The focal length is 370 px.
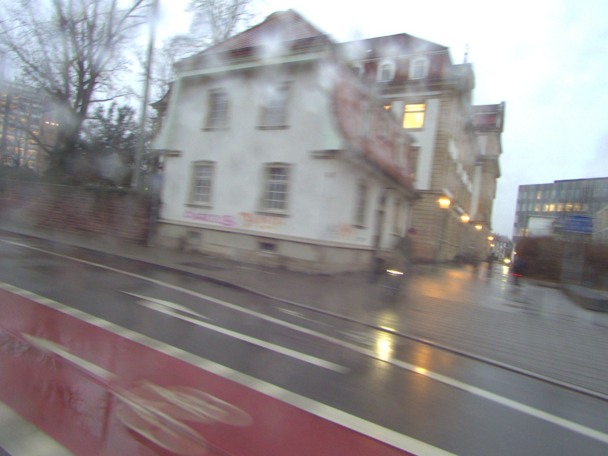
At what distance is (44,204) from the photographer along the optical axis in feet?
68.3

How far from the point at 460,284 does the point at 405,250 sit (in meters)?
9.12

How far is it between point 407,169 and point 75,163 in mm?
19581

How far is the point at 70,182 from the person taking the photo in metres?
21.9

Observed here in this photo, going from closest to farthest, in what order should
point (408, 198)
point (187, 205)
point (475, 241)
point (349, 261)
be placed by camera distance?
point (349, 261) < point (187, 205) < point (408, 198) < point (475, 241)

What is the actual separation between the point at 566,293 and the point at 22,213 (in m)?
30.7

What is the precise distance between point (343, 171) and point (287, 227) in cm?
288

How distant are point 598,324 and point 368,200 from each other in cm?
901

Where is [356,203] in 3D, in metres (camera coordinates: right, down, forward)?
(2.14, -0.94, 15.42)

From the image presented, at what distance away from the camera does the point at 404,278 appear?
10630mm

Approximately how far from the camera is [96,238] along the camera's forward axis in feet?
58.1

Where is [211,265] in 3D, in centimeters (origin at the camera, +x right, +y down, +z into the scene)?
(-322, 127, 1301)

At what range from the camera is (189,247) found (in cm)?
1621

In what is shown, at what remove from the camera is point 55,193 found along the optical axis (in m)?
20.3

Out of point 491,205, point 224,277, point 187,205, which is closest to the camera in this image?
point 224,277

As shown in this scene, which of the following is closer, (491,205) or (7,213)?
(7,213)

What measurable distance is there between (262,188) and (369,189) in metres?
4.93

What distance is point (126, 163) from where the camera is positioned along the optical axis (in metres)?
24.1

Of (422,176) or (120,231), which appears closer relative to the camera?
(120,231)

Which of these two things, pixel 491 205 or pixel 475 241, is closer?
pixel 475 241

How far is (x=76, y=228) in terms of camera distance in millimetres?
19245

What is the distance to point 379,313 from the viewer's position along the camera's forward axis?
28.0ft

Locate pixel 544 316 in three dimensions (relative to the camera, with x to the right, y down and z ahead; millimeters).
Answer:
(6565, 2328, 10316)
